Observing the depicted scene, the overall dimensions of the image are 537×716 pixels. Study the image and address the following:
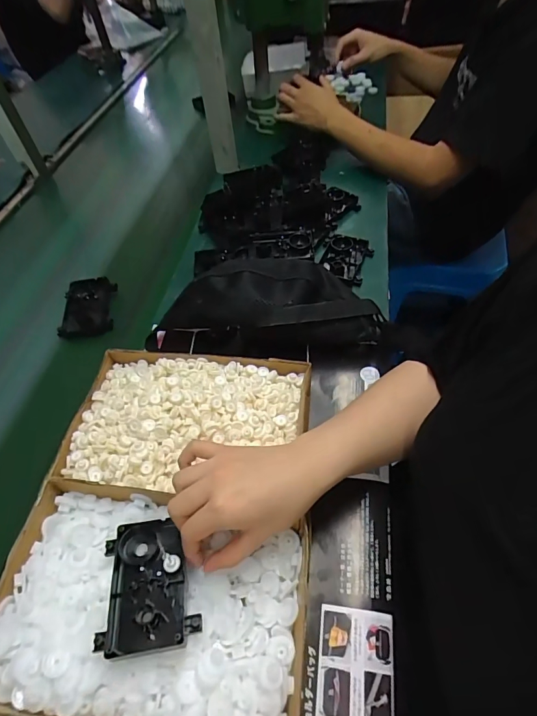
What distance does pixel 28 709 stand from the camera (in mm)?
300

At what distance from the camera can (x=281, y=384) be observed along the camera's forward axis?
469 mm

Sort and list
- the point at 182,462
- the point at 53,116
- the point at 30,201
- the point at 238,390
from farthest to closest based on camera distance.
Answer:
1. the point at 53,116
2. the point at 30,201
3. the point at 238,390
4. the point at 182,462

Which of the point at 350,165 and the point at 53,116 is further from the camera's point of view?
the point at 53,116

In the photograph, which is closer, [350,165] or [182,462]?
[182,462]

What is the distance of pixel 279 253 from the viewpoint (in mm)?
618

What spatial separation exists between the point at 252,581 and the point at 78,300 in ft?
1.508

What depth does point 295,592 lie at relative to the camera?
35.4cm

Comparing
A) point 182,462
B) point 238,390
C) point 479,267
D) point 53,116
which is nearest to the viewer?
point 182,462

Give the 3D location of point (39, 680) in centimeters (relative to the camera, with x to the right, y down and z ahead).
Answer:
(-17.5, 24.7, 30.7)

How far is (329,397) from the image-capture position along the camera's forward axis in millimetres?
499

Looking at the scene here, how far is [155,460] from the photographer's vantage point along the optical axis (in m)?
0.425

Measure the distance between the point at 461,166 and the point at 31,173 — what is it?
80.8cm

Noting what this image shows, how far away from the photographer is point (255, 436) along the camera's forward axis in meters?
0.426

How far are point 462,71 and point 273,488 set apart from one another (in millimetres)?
812

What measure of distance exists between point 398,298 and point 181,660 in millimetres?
897

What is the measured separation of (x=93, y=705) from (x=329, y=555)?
223mm

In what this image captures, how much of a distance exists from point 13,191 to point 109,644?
2.580ft

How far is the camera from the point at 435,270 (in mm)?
961

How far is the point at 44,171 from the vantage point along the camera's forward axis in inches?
32.23

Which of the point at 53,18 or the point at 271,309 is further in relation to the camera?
the point at 53,18

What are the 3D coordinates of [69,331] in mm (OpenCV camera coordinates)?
(-289, -39, 584)

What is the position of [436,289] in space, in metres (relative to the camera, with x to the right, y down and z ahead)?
(0.418, -0.171, 0.999)
